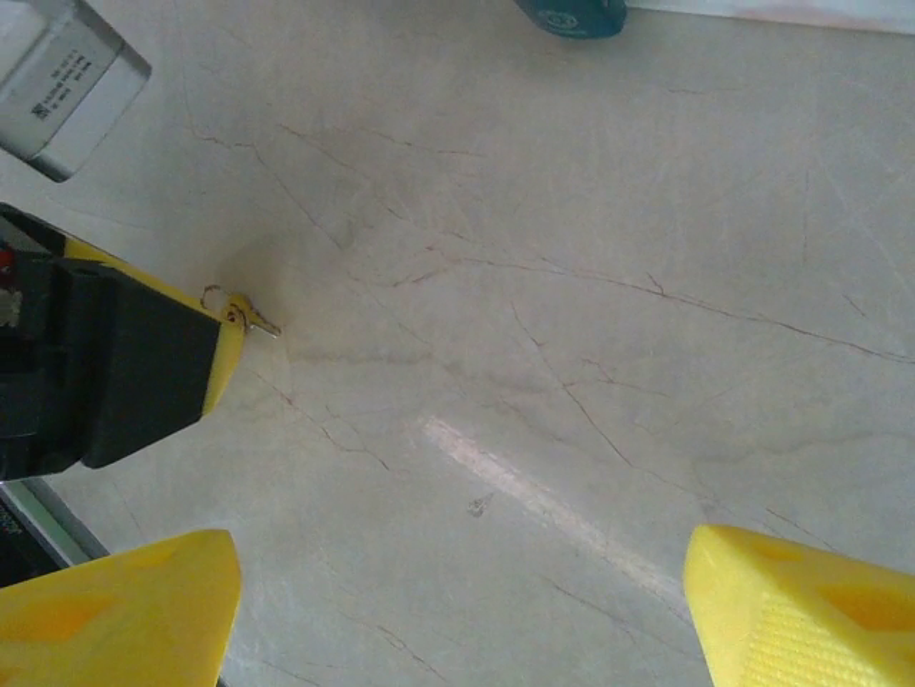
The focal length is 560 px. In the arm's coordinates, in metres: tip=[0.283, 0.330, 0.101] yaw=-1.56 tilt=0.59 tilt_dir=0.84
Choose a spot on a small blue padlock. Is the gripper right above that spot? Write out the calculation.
Small blue padlock: pixel (579, 27)
Going straight down, the gripper lands at: (587, 439)
Offset right in the image: about 0.004 m
Offset up in the image: about 0.110 m
Image right, in the arm's axes = (cos(yaw), sin(yaw)) = (cos(-1.56), sin(-1.56)) = (0.011, -1.000)
Image up, in the arm's axes = (-sin(yaw), cos(yaw)) = (1.000, 0.011)
Move = offset right * image right + offset up * image up = 0.004 * (0.011, -1.000) + 0.110 * (1.000, 0.011) = (0.110, -0.003) m
New position = tip + move = (0.283, 0.330) + (0.110, -0.003) = (0.393, 0.327) m
Length of the move = sqrt(0.110^2 + (-0.003)^2) = 0.110 m
Lined up (within 0.02 m)? 0.110 >= 0.02, so no
